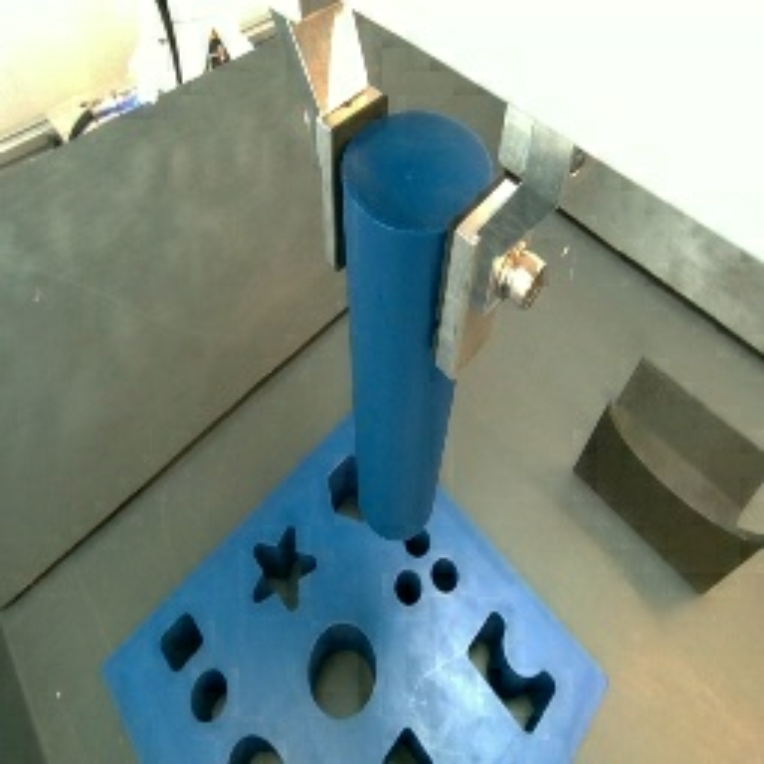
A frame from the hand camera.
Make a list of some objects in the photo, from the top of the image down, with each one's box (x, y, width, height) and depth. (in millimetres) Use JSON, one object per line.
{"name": "dark gray curved block", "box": [576, 361, 188, 230], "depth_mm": 417}
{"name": "blue shape sorter board", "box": [104, 424, 502, 340], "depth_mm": 293}

